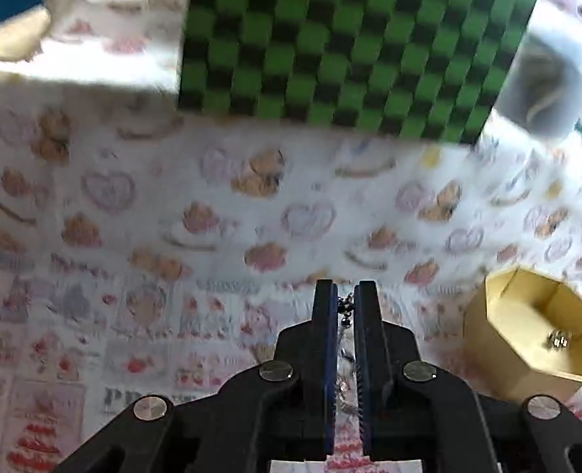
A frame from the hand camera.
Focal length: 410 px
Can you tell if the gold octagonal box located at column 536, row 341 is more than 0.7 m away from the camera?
no

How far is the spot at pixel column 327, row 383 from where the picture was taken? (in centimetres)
7.9 cm

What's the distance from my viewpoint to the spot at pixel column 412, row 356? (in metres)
0.087 m

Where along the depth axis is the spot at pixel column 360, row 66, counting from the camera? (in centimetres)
18.0 cm

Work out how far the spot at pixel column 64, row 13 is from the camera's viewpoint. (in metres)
0.163 m

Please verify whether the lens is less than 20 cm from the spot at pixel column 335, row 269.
no

